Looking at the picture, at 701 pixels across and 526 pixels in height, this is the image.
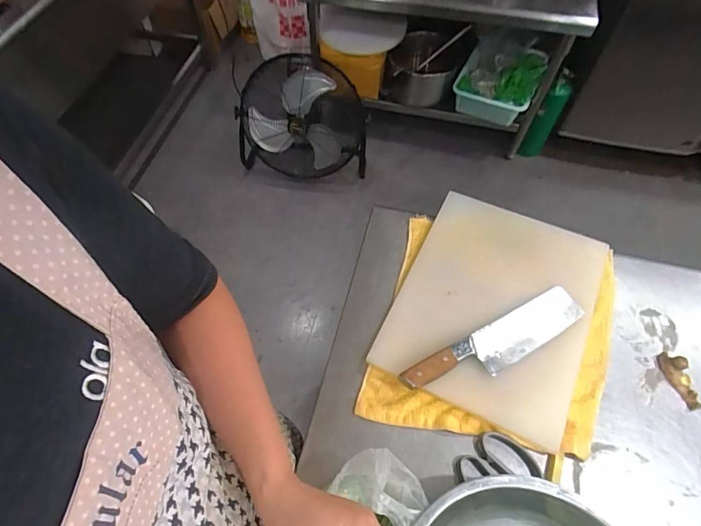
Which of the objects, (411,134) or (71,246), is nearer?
(71,246)

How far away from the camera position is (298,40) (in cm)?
219.1

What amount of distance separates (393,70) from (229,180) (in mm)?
843

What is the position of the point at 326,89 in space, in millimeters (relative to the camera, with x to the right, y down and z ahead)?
(-96, -653, 1593)

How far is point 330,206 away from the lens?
1.867m

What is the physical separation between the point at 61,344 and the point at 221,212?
66.53 inches

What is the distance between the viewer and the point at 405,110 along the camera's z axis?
187.9 cm

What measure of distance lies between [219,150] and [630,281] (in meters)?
1.761

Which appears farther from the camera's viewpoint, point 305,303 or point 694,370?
point 305,303

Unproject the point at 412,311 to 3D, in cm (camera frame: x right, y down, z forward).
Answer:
(9.5, 7.7, 67.9)

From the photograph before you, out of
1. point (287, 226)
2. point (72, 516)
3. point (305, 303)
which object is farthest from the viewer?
point (287, 226)

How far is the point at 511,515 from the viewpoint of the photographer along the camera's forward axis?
513 millimetres

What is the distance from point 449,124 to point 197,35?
4.221ft

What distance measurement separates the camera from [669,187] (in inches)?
72.19

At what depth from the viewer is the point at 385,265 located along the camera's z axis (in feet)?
2.409

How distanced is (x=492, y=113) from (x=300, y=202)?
87.3 centimetres

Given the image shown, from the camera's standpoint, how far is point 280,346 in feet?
5.027

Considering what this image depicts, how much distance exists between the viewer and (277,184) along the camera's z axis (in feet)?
6.203

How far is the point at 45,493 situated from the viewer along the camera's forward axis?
17.5 centimetres

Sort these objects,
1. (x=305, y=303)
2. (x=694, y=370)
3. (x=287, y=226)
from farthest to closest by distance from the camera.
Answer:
(x=287, y=226), (x=305, y=303), (x=694, y=370)

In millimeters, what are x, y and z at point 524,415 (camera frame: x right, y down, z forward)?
(234, 207, 587)

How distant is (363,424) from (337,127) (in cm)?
146.5

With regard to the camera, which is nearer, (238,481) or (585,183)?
(238,481)
